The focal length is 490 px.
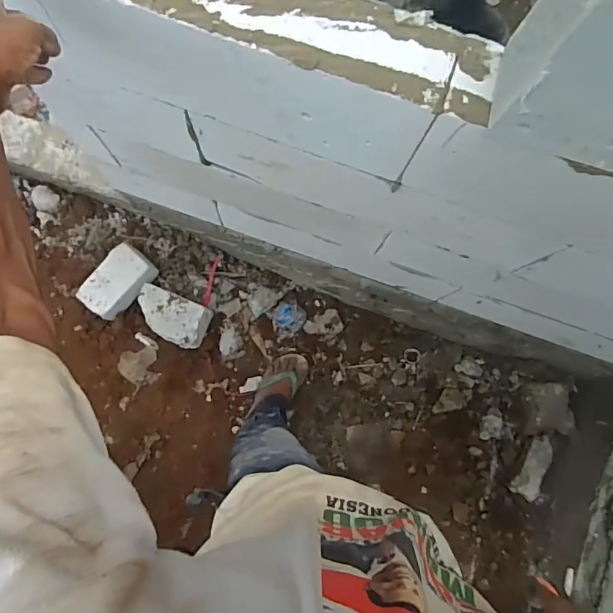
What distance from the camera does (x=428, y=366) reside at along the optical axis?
61.79 inches

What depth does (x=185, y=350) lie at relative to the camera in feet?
4.744

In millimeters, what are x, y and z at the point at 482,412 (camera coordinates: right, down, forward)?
(550, 332, 1547)

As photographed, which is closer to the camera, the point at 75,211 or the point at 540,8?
the point at 540,8

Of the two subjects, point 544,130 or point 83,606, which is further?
point 544,130

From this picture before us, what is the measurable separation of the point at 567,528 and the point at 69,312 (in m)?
1.579

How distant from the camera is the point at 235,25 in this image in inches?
20.49

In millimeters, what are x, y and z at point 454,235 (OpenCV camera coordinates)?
(253, -123, 845)

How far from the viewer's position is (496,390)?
1.561m

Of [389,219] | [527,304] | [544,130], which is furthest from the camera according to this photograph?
[527,304]

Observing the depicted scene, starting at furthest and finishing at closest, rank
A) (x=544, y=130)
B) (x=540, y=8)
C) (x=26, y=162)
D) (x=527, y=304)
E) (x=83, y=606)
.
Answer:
(x=26, y=162), (x=527, y=304), (x=544, y=130), (x=540, y=8), (x=83, y=606)

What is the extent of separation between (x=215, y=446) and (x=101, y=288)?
561 mm

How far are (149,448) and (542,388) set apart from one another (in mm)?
1190

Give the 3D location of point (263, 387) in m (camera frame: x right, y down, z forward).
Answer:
(-0.125, 0.235, 1.428)

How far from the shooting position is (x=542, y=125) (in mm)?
479

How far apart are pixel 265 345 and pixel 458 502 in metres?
0.737

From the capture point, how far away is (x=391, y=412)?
5.008 ft

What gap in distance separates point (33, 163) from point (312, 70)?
45.38 inches

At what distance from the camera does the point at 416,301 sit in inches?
52.65

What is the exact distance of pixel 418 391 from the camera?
5.061ft

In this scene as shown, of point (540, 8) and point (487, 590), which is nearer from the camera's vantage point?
point (540, 8)

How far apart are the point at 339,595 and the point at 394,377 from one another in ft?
4.196

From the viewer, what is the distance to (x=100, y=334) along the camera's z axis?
1423mm
